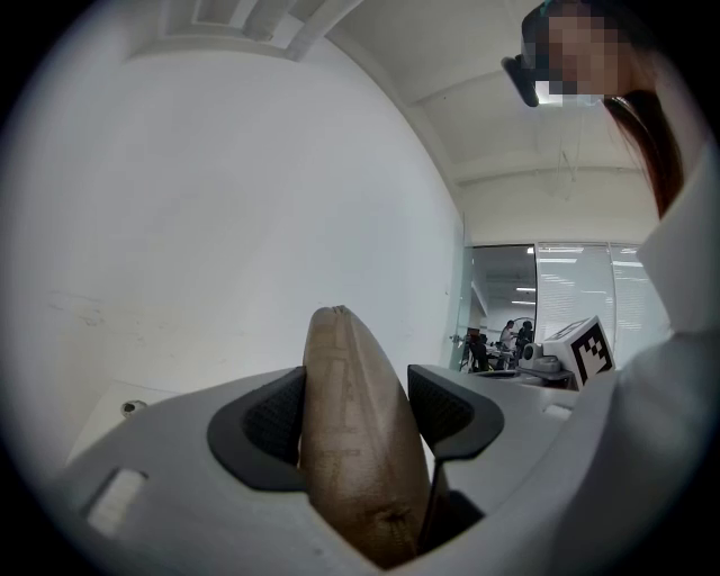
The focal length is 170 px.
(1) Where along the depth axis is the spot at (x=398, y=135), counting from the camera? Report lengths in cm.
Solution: 92.5cm
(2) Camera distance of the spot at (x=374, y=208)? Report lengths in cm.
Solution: 74.7cm
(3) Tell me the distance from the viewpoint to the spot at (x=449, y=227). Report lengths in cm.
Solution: 158.8cm
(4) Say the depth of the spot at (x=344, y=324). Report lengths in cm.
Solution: 10.6cm
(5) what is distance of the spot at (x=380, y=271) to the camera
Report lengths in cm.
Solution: 79.2cm
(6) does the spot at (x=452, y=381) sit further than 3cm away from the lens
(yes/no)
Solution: yes
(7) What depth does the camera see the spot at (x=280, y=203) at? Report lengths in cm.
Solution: 45.6cm
